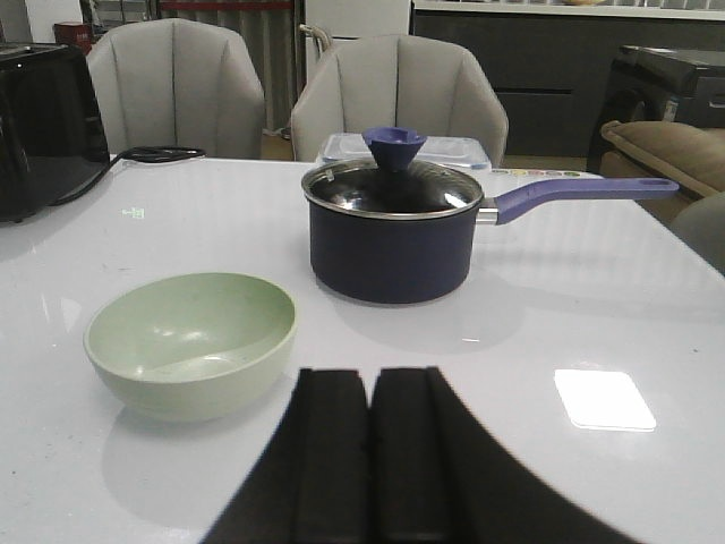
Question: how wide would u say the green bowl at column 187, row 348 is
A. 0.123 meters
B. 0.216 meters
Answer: A

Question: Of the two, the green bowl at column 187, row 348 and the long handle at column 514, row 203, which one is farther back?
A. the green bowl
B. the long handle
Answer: B

